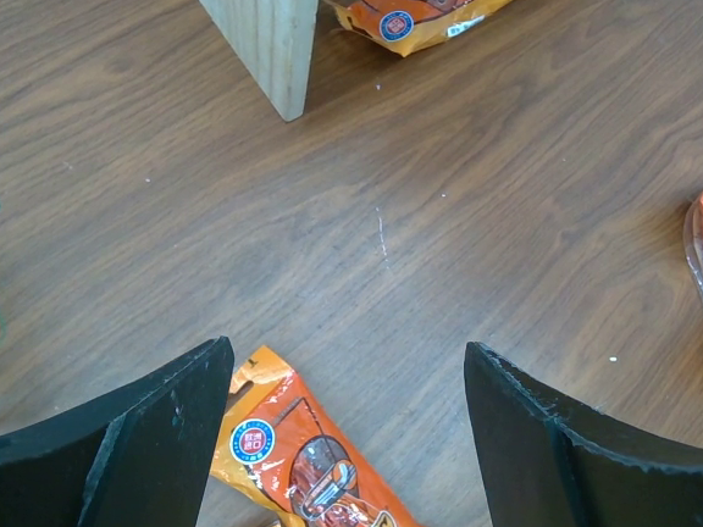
Input: Report the depth value at pixel column 510, row 329. [cm] Return JSON.
Output: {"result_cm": 33.4}
Input: the depth at pixel column 333, row 259? [cm] Return JSON.
Output: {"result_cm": 32.5}
Input: Which one is less deep in the scene, pixel column 110, row 12 or pixel column 666, row 46? Return JSON.
Output: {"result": "pixel column 110, row 12"}
Input: depth of pixel column 295, row 299
[cm] Return JSON.
Output: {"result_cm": 31.4}
Input: If I'm looking through this camera, how far away is pixel column 226, row 286? [cm] Return JSON.
Output: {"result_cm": 30.9}
